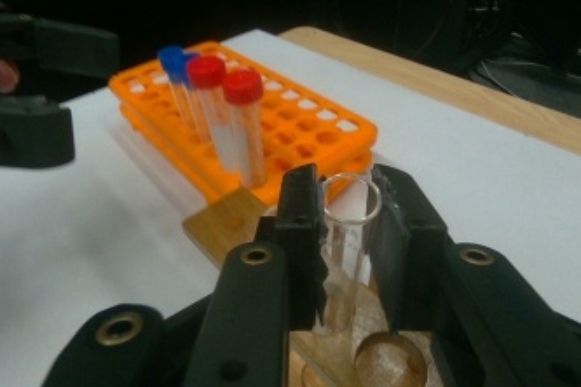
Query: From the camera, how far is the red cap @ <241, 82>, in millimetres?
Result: 192 millimetres
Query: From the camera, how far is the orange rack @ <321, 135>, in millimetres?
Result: 283 millimetres
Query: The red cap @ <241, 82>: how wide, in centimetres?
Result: 1.9 centimetres
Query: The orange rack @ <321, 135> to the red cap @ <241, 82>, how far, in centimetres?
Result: 10.3 centimetres
